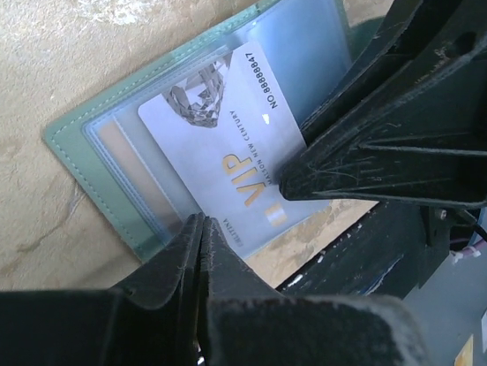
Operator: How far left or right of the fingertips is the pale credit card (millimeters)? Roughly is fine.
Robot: right: 9
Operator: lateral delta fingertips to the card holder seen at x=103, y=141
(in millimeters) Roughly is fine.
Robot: left: 39
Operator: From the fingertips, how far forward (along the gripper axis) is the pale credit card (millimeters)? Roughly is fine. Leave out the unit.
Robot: 23
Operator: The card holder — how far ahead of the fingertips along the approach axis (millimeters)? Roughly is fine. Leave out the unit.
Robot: 18
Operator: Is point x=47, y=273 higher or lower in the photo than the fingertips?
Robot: lower
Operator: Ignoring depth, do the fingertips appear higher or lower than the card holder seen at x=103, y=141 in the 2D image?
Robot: lower
